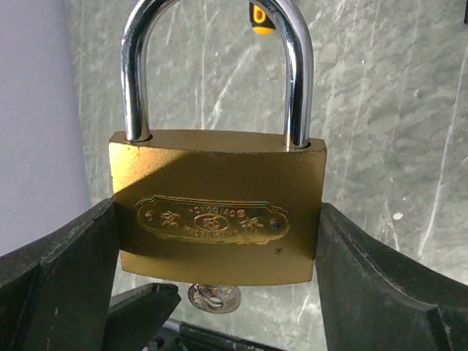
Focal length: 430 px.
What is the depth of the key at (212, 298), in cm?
15.7
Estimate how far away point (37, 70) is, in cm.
77.1
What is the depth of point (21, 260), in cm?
9.0
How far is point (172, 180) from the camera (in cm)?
13.0
